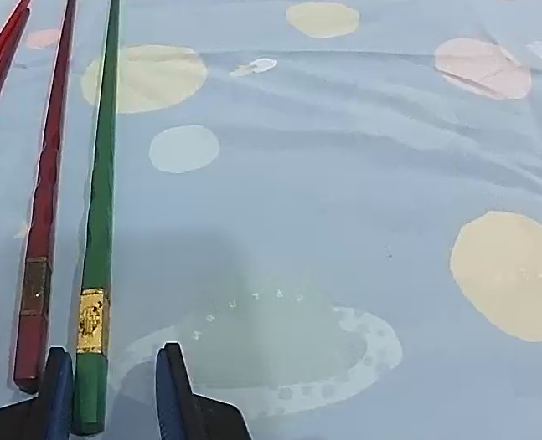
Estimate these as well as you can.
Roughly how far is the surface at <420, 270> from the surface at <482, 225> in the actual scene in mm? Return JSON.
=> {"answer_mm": 31}
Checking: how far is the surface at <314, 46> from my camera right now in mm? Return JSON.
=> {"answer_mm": 222}
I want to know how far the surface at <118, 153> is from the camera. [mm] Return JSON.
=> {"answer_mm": 177}
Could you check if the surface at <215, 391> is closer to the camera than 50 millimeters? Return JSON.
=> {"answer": false}
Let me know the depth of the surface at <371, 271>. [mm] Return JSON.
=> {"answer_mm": 149}
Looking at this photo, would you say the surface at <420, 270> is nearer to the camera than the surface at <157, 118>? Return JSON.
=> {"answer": true}
